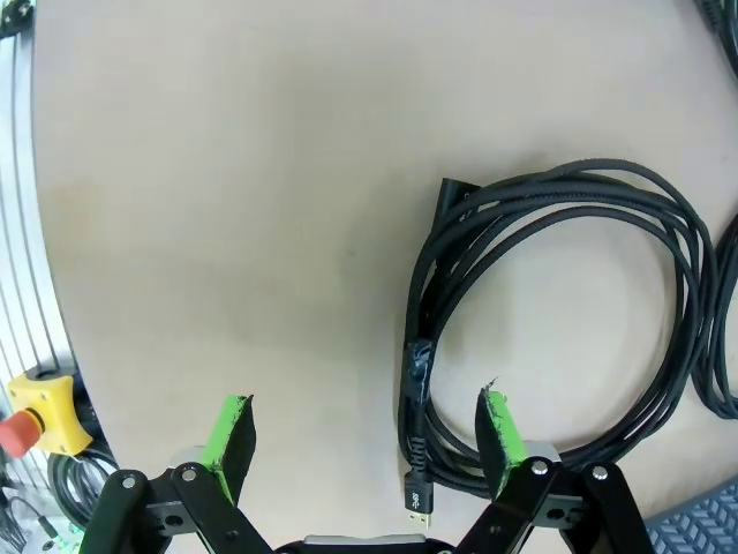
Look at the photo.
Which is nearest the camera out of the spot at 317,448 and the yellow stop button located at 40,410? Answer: The spot at 317,448.
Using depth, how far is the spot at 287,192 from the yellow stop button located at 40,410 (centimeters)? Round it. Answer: 34 cm.
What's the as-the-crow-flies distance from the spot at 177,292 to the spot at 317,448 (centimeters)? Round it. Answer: 10 cm.
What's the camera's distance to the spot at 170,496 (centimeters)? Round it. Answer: 8 cm.
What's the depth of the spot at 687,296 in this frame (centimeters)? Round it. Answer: 17 cm.
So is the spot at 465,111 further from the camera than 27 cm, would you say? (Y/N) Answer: N.
